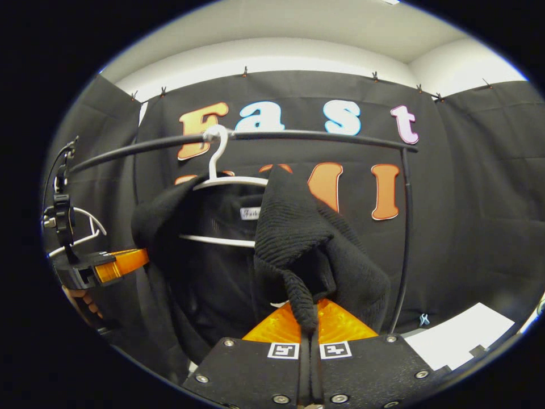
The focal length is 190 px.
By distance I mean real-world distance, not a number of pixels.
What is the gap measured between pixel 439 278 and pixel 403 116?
1.303 m

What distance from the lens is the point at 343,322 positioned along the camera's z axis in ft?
0.263

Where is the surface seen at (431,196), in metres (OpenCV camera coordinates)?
(0.934, -0.061, 0.767)

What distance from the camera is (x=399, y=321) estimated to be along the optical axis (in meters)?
0.862

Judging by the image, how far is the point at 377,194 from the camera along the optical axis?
0.787 m

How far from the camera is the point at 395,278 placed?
0.794 m

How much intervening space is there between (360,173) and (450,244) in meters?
0.914

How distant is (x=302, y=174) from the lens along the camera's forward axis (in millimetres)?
795

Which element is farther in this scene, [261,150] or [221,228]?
[261,150]

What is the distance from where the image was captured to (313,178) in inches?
31.05

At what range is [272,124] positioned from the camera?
817 millimetres

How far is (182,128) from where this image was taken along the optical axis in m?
0.825

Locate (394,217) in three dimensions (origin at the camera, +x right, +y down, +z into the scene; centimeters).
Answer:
(63.3, 7.4, 78.6)

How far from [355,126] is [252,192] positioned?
0.818 meters

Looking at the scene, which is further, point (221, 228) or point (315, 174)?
point (315, 174)

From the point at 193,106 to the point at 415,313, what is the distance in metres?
2.250

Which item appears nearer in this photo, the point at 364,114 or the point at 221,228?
the point at 221,228

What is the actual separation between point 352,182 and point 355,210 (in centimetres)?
15.5

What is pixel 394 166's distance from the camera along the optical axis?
2.555 ft

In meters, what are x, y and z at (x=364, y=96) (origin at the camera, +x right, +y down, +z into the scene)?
(0.501, -0.741, 0.788)

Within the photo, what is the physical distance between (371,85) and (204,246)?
50.79 inches
